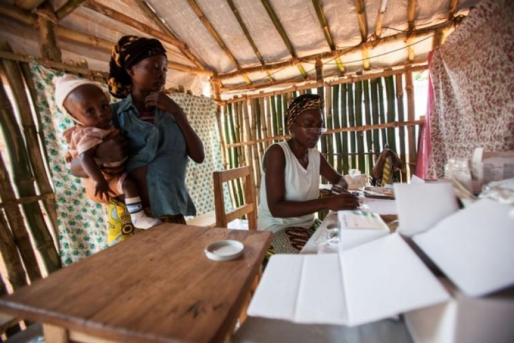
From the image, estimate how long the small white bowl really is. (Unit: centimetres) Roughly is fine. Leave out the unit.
9
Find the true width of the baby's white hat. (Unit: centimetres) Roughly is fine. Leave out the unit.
15
